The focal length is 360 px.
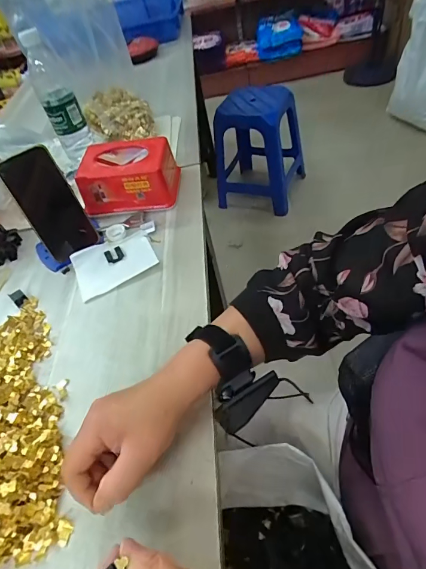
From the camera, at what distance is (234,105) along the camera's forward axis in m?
1.48

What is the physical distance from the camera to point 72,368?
43.2cm

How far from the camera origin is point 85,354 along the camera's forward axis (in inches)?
17.39

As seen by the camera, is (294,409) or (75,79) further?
(75,79)

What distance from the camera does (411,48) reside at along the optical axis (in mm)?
1070

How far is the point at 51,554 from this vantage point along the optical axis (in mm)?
311

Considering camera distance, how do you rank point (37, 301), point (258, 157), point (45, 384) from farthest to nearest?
point (258, 157) > point (37, 301) > point (45, 384)

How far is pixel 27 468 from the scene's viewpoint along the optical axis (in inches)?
13.35

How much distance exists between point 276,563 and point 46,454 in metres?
0.32

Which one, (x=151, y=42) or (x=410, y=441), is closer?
(x=410, y=441)

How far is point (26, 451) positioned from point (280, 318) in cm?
27.5

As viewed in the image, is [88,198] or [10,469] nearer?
[10,469]

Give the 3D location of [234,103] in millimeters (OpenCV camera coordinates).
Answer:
(87, -738, 1492)

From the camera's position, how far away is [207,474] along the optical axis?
0.32 metres

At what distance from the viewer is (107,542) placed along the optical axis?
0.31 metres

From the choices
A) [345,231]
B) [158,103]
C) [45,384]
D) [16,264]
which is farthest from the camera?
[158,103]

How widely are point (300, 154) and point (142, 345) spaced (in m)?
1.63

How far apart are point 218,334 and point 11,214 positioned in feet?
1.52

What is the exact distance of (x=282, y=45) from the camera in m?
1.65

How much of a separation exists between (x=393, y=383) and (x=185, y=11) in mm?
2298

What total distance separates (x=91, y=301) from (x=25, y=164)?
212 millimetres

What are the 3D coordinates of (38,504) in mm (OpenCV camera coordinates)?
(-158, 199, 329)

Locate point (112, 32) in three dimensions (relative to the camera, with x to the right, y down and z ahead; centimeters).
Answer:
(-19.7, -49.6, 71.7)
